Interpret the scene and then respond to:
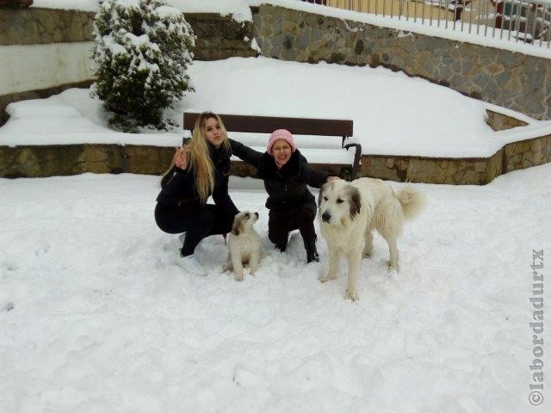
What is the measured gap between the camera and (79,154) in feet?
19.5

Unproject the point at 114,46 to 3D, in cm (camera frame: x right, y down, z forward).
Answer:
(-240, -239, 625)

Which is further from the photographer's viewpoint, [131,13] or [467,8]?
[467,8]

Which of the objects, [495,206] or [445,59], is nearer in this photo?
[495,206]

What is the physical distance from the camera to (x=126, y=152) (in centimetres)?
607

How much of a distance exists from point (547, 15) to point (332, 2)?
5123 mm

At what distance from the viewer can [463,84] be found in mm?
9133

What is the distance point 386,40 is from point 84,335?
8.62m

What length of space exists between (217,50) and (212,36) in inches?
11.6

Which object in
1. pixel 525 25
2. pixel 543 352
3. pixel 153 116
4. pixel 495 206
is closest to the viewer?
pixel 543 352

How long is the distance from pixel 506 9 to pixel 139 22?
429 inches

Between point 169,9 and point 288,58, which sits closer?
point 169,9

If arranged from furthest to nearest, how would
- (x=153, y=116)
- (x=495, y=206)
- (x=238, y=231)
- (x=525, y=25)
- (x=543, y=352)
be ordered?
(x=525, y=25) → (x=153, y=116) → (x=495, y=206) → (x=238, y=231) → (x=543, y=352)

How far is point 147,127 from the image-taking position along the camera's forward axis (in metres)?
7.24

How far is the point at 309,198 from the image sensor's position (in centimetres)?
416

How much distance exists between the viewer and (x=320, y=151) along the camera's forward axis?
6012mm

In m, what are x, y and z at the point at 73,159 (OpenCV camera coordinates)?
(-2.87, -0.67, 5.96)

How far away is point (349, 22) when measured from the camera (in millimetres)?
9234

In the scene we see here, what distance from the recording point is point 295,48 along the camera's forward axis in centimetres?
938

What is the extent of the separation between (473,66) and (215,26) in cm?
558

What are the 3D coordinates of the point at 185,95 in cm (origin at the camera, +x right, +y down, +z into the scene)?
(-167, -206, 780)

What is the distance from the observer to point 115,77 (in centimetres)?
645

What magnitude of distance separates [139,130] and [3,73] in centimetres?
221
